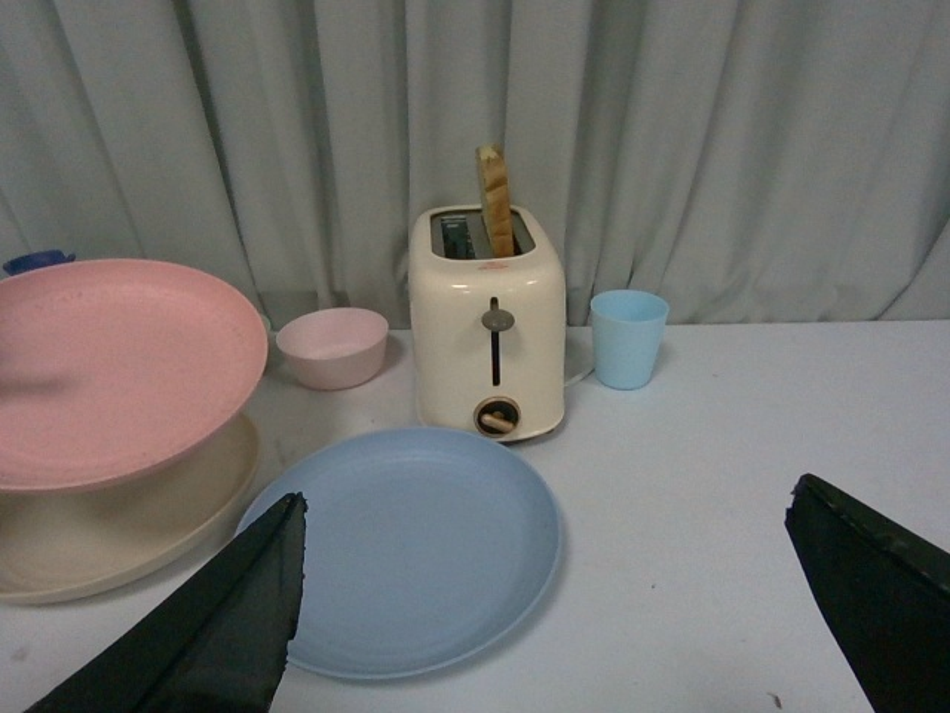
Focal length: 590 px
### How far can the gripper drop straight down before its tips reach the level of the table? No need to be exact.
26 cm

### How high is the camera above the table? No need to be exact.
34 cm

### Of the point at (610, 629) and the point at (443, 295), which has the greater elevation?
The point at (443, 295)

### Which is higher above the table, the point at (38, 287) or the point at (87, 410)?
The point at (38, 287)

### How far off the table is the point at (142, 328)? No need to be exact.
14 cm

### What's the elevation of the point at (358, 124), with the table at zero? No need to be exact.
25 cm

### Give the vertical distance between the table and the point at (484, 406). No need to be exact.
5 cm

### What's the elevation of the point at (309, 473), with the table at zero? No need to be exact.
2 cm

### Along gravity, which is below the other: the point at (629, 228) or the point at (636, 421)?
The point at (636, 421)

